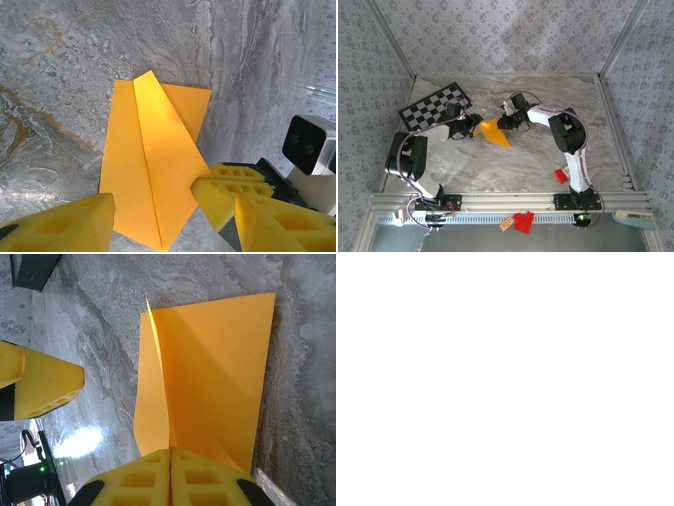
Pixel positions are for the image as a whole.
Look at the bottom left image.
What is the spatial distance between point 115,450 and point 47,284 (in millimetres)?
324

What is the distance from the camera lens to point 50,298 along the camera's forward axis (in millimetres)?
341

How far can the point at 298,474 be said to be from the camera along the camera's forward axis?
80 millimetres

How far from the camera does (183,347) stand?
0.118 meters

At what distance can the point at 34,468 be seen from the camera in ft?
1.280

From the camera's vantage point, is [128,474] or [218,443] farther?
[218,443]

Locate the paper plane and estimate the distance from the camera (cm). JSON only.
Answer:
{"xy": [210, 370], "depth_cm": 10.5}

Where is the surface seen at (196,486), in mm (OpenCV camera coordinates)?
(8, 31, 60)

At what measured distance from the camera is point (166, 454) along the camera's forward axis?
0.083 m

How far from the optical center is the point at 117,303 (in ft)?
0.579

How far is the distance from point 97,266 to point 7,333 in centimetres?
41.7

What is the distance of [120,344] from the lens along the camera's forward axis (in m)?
0.177

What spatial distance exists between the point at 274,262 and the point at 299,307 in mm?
22

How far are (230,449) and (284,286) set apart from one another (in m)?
0.075

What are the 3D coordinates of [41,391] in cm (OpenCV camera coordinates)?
(-9.4, 0.8, 14.9)

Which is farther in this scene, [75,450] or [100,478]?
[75,450]

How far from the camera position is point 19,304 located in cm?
46.0

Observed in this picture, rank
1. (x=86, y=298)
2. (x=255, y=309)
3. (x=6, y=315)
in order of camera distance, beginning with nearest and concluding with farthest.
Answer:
1. (x=255, y=309)
2. (x=86, y=298)
3. (x=6, y=315)
